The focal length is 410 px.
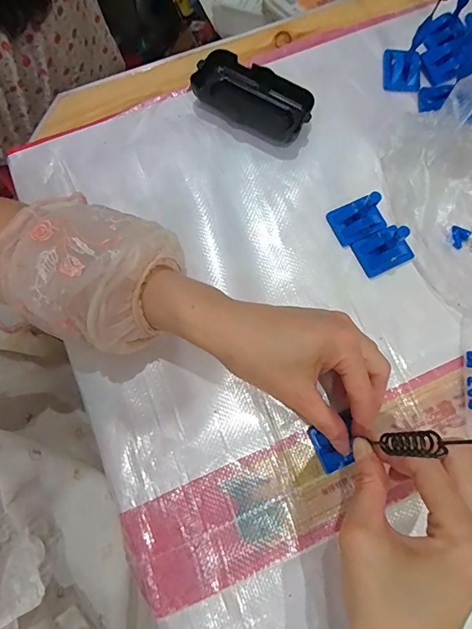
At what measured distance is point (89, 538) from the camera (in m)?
0.387

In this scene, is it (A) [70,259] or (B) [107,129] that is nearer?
(A) [70,259]

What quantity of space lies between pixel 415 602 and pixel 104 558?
287 millimetres

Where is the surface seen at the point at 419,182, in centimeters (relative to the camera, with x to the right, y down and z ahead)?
(14.9, -10.8, 33.3)

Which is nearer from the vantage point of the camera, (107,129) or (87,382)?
(87,382)

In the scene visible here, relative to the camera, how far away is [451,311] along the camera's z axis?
0.354 m

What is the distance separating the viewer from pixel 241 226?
363mm

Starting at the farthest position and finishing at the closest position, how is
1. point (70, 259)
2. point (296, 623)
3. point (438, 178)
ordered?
point (438, 178) > point (296, 623) > point (70, 259)

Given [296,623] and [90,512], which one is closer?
[296,623]

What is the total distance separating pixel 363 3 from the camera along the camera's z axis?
0.423 m

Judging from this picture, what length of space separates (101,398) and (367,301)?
0.233 m

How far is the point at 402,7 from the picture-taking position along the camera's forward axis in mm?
424

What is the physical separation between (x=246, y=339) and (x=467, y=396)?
7.52 inches

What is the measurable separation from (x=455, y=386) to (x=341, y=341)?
13.4 cm

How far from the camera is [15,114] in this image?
2.196 feet

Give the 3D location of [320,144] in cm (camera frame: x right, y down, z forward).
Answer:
(7.9, -16.0, 38.2)

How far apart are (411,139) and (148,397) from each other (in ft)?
1.012

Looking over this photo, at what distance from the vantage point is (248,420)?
0.328 m

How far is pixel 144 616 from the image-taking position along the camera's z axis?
1.434 ft

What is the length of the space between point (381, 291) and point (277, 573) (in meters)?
0.232

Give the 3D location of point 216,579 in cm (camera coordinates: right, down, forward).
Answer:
(-1.4, 18.9, 30.2)

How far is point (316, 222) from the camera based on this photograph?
370mm

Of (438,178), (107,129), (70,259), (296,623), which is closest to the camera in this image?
(70,259)
